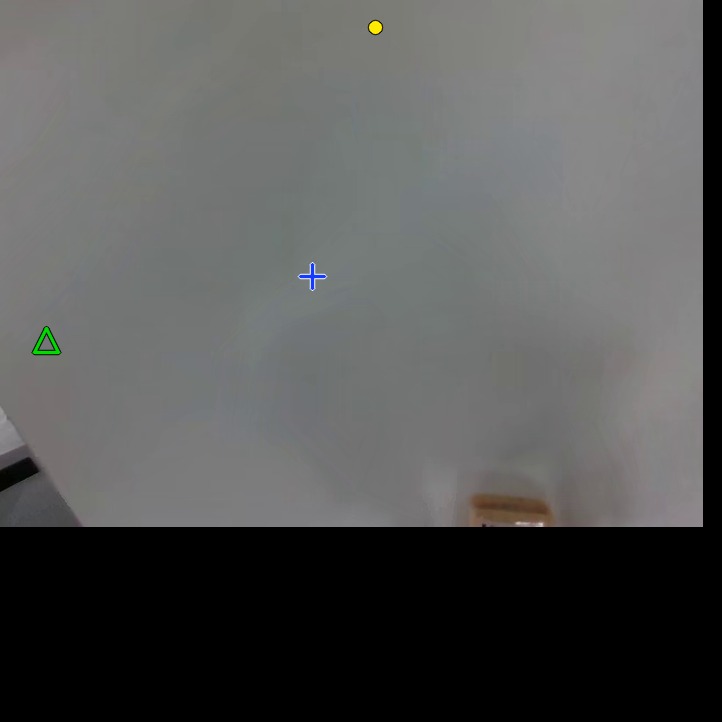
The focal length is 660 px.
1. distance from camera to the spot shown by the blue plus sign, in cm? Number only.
20.1
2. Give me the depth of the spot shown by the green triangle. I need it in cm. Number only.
21.4
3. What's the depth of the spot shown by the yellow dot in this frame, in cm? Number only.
19.6
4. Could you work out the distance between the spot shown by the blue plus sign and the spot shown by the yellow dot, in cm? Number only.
7.6
